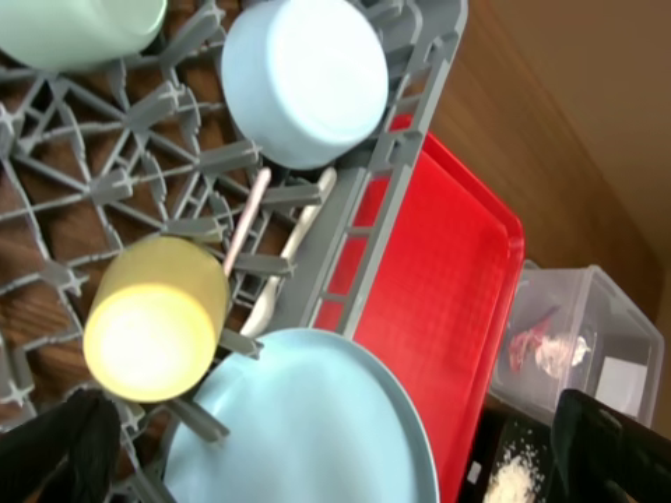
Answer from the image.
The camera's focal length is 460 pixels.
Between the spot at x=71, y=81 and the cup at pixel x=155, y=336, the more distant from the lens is the spot at x=71, y=81.
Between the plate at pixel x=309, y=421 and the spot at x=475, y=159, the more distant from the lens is the spot at x=475, y=159.
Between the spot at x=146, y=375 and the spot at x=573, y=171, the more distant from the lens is the spot at x=573, y=171.
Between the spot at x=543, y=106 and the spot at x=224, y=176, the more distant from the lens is the spot at x=543, y=106.
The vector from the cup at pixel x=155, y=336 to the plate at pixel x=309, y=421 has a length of 12.3 centimetres.
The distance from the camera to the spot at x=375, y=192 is 36.4 centimetres.
